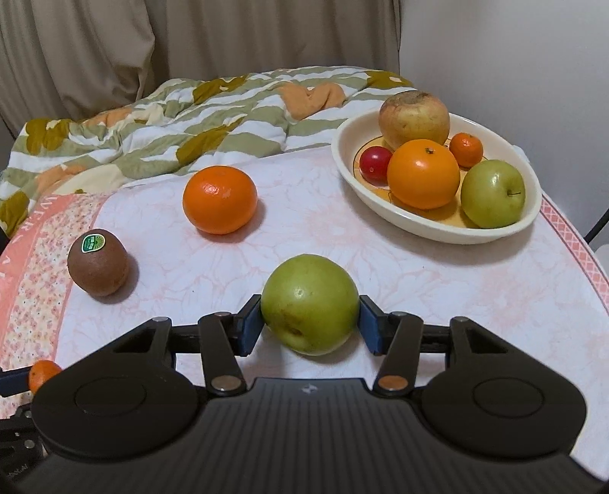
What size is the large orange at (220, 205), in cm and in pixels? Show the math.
Actual size ≈ 5.4 cm
Edges: (220, 165), (220, 235)
Apparent size = 235 - 165 = 70 px
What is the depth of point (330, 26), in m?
1.088
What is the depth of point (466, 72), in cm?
74.2
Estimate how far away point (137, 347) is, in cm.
7.4
